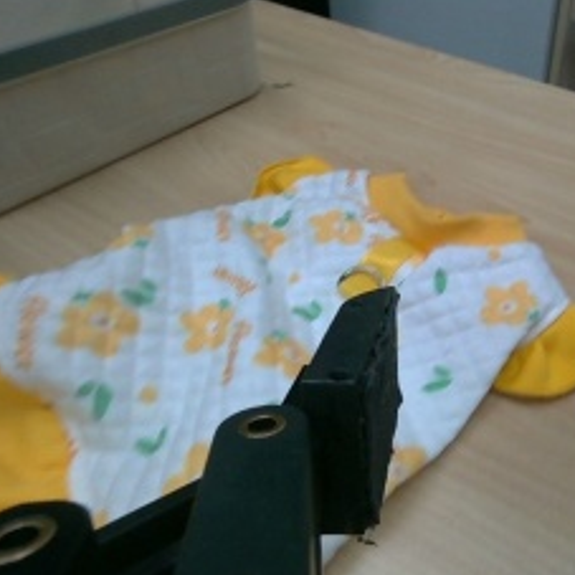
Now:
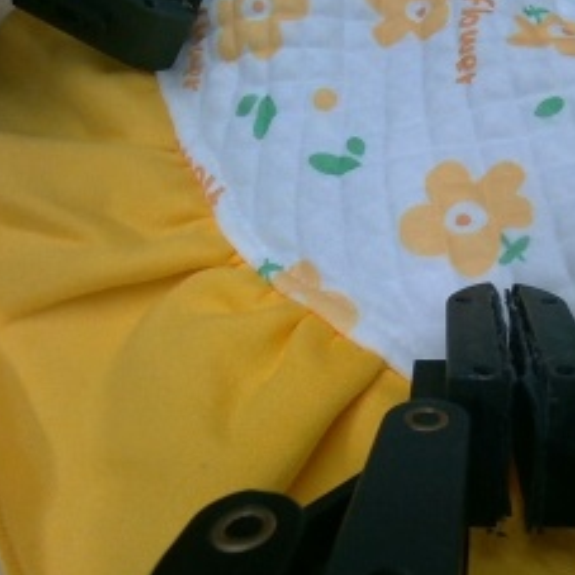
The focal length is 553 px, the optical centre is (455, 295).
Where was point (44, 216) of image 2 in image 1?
out of view
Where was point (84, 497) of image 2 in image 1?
out of view
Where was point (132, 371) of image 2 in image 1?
out of view
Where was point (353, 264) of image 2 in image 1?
hidden
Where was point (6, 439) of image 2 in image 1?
out of view
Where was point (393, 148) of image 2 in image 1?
[145, 478]
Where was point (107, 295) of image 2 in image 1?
out of view
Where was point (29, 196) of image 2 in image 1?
out of view
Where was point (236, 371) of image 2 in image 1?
out of view
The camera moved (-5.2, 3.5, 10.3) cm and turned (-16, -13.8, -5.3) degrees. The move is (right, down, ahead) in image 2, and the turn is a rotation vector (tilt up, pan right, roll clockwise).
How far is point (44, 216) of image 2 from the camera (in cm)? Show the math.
In image 1: out of view, so can't triangulate
Estimated depth ~ 12.2 cm
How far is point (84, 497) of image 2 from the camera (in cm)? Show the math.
In image 1: out of view, so can't triangulate
Estimated depth ~ 8.8 cm
